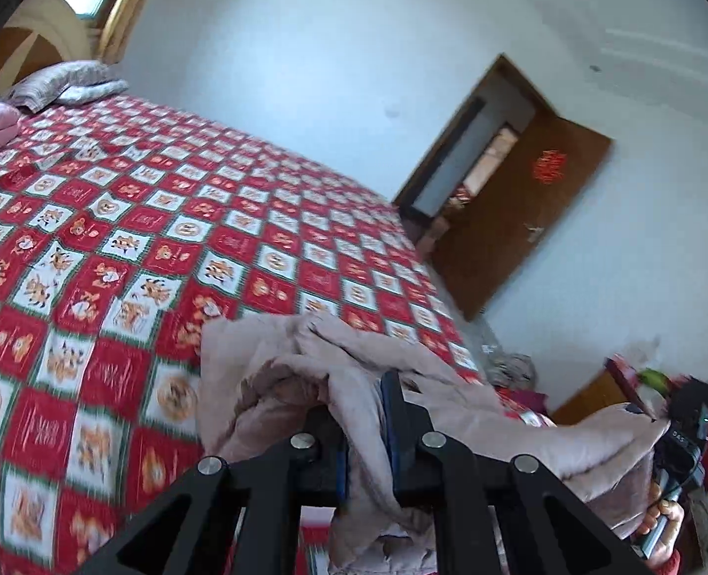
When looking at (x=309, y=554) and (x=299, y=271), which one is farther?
(x=299, y=271)

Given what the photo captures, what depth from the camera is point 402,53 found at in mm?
1706

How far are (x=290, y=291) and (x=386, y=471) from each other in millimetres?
483

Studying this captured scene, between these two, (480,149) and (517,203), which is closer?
(517,203)

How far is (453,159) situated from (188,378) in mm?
4335

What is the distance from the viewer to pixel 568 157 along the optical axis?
1.818 m

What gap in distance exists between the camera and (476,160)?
12.764ft

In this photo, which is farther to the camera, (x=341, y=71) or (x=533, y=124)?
(x=533, y=124)

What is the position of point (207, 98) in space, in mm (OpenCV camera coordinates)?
(-1037, -1333, 1654)

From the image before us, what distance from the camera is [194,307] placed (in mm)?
393

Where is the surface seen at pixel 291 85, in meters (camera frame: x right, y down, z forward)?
(-0.444, -1.411, 1.758)

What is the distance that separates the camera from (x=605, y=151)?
1511mm

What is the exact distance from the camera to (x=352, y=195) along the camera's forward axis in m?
1.189

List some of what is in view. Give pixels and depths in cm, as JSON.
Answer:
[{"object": "bed", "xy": [112, 238], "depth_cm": 38.7}]

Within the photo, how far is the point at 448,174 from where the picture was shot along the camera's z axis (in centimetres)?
400.1

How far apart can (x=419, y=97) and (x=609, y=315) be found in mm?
2024

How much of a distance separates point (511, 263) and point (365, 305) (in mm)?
1954

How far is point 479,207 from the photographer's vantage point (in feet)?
8.785
